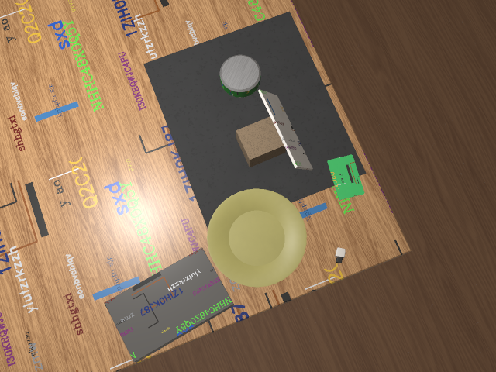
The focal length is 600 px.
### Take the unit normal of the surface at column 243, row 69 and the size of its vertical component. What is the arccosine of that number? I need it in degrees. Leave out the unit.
0

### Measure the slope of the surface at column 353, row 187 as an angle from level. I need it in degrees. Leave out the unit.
0

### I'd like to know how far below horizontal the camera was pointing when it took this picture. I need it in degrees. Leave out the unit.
74

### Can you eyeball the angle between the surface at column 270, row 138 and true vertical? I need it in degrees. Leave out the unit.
90

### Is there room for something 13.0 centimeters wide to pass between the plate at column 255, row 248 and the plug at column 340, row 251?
no

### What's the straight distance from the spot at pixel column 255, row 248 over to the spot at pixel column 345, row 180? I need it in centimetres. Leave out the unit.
22.8

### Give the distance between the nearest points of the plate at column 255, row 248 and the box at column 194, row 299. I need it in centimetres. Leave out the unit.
0.5

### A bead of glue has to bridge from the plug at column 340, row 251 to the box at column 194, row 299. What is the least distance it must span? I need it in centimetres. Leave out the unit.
21.3

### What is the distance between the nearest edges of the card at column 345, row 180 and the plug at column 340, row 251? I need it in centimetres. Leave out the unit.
9.8

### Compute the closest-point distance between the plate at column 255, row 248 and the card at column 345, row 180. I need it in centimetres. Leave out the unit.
8.7

